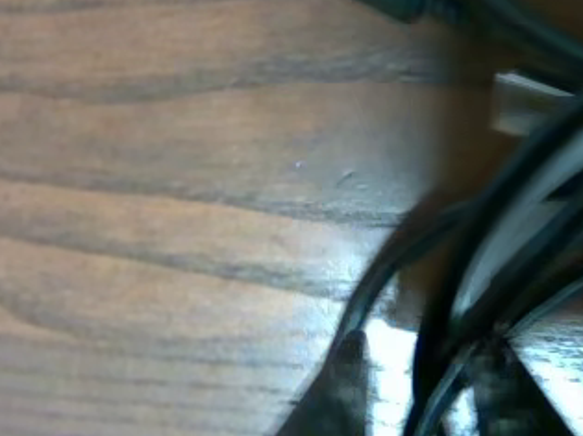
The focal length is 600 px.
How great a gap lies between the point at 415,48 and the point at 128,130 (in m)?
0.059

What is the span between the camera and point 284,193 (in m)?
0.112

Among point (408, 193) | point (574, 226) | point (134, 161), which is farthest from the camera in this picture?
point (134, 161)

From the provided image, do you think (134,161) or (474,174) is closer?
(474,174)

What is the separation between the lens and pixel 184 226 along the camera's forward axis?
124mm

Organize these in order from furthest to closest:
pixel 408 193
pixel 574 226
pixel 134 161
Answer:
pixel 134 161, pixel 408 193, pixel 574 226

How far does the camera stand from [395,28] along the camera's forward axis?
3.68 inches

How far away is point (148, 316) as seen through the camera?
13.5cm

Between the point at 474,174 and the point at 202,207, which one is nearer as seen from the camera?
the point at 474,174

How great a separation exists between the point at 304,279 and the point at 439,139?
38mm

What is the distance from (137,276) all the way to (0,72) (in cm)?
4.9

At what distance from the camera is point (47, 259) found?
0.142m

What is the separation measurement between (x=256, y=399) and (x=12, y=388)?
0.066m

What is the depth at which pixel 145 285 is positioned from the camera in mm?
132

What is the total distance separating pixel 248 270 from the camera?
0.120m

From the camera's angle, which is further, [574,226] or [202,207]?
[202,207]

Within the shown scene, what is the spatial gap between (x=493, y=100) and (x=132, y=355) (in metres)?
0.095

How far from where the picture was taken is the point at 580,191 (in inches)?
3.09

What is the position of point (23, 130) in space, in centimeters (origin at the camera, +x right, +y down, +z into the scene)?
(-5.4, -1.8, 13.3)

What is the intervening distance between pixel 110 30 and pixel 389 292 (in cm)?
7.1

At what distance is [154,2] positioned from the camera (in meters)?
0.111

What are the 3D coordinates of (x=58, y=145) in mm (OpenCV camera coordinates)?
(-46, -15, 131)

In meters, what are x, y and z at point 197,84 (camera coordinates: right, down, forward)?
(-0.017, -0.024, 0.112)
